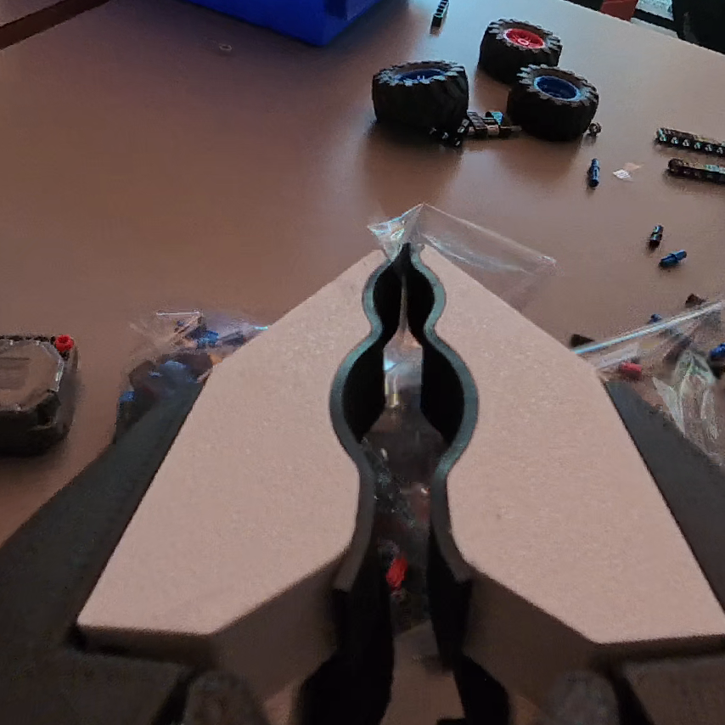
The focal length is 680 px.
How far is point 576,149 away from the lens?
41.6 cm

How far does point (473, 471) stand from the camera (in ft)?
0.267

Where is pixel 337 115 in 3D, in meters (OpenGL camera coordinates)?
(-0.013, 0.148, -0.401)

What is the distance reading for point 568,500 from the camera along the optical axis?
0.253 feet

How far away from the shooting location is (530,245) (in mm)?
346

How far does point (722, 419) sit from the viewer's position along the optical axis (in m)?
0.286

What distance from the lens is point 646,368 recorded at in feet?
0.983

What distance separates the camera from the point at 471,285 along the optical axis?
0.380 feet

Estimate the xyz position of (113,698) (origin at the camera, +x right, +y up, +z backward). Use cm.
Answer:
(-2.1, -2.9, -6.2)

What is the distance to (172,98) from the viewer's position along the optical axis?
0.387 metres

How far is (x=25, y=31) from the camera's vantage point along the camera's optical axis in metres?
0.414
